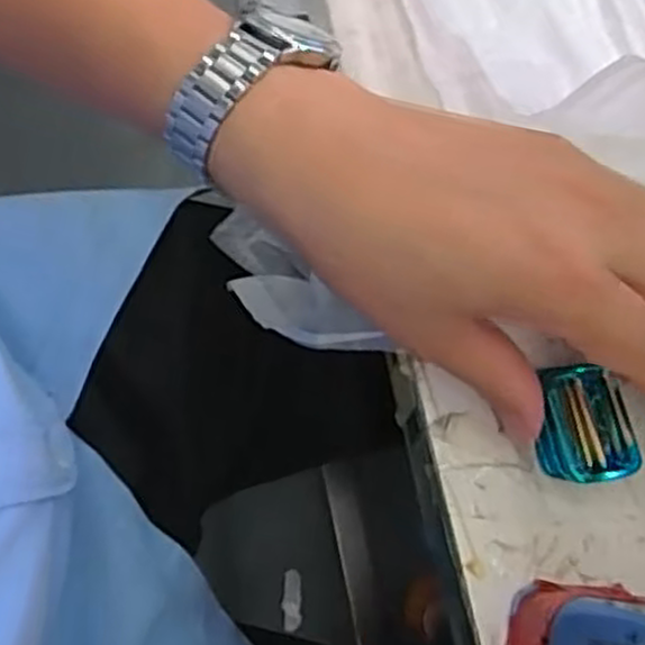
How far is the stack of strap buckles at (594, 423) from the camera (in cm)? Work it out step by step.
Edge pixels: (588, 363), (588, 483)
True size ~ 4.7 cm
Apparent size = 483 - 363 = 120 px
Focal length ~ 830 px
Distance from the camera = focal length * true size / apparent size = 830 * 4.7 / 120 = 32.5 cm
